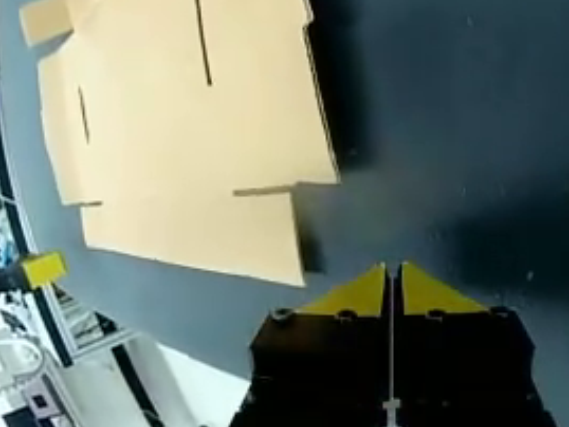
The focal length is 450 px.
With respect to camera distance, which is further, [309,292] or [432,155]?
[309,292]

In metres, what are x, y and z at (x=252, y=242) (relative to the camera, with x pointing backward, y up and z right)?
(-0.199, -0.013, -0.014)

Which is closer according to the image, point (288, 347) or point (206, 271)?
point (288, 347)

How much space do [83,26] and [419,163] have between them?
0.958 ft

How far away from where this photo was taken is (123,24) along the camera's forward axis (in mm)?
247

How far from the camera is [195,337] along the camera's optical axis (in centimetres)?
29.0

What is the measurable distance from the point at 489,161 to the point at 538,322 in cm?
5.3

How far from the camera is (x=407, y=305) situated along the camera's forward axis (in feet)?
0.286

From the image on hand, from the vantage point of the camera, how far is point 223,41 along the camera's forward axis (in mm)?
178

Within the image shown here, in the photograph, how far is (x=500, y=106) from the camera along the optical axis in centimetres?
10.5

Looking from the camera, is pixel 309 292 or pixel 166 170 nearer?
pixel 309 292

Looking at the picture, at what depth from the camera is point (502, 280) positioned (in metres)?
0.121

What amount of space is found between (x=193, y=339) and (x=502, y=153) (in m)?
0.244

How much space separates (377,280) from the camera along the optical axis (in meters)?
0.099

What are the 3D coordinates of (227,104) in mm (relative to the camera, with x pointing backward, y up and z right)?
(-187, 45, -25)

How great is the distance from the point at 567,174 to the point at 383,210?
0.203ft

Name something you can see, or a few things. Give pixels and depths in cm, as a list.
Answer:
- box (191,28): 19.4 cm

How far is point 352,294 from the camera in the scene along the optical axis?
0.095m
